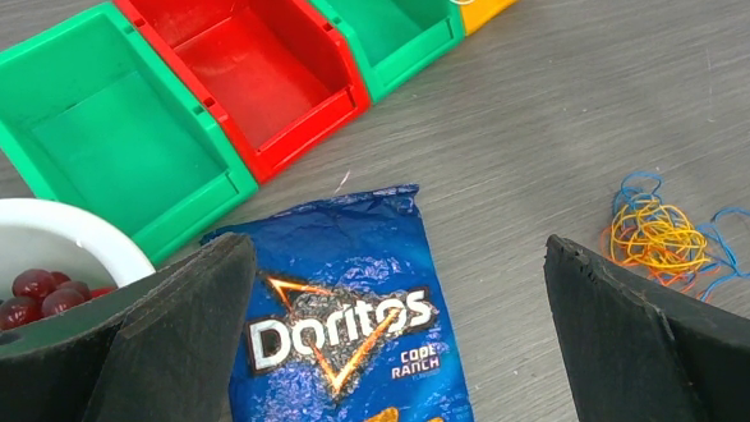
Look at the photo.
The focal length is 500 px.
Question: How far does the chip bag at <346, 344> sit to either side of the jaws, in meters? Round it. Tell me briefly.
Answer: 0.04 m left, more or less.

Question: How far does the hand have to reach forward to get level with the chip bag at <346, 344>, in meters? Round it. Tell me briefly.
Answer: 0.06 m ahead.

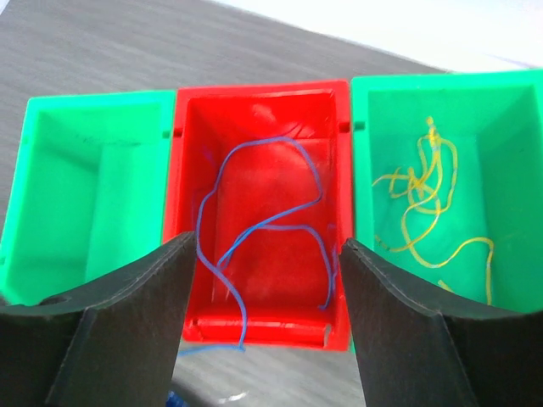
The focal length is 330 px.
Question: How far does the green bin at <509, 153> sit to either side of the jaws, in meters? Round it. Tell me briefly.
Answer: 0.17 m right, more or less.

Question: How far does the hand have to reach forward to get level with the green bin at <509, 153>, in meters? Round it. Tell me briefly.
Answer: 0.09 m ahead.

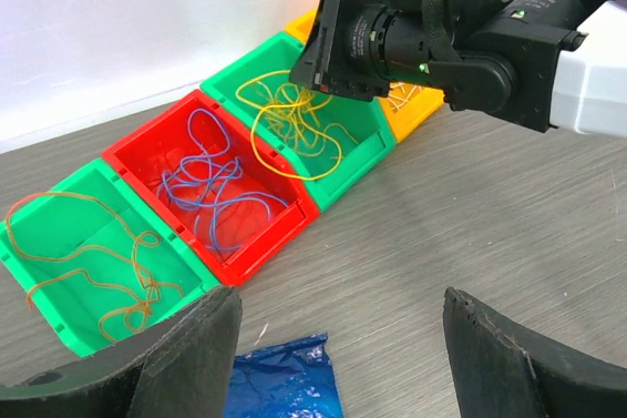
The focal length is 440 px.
Question: How far does the red bin at <267, 253> sit to either side of the jaws, in meters? Round it. Tell me briefly.
Answer: 0.08 m left, more or less.

Question: How far does the hand have to reach forward to get level with the red bin at <267, 253>, in meters? Round it. Tell me briefly.
Answer: 0.18 m ahead.

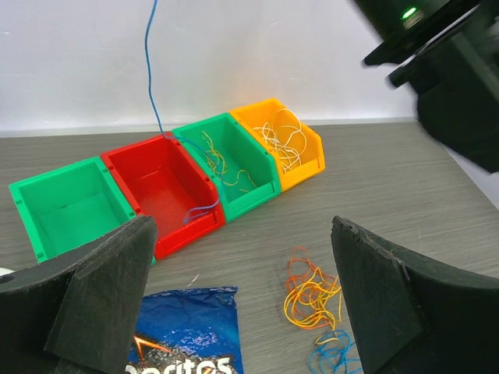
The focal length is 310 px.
Question: How far does the red bin at <160, 184> sit to either side of the jaws, in meters? Round it. Tell me briefly.
Answer: 0.15 m left, more or less.

Question: How far does the hand have to reach forward to get level with the red bin at <160, 184>, in meters? Round it. Tell me briefly.
Answer: 0.27 m ahead.

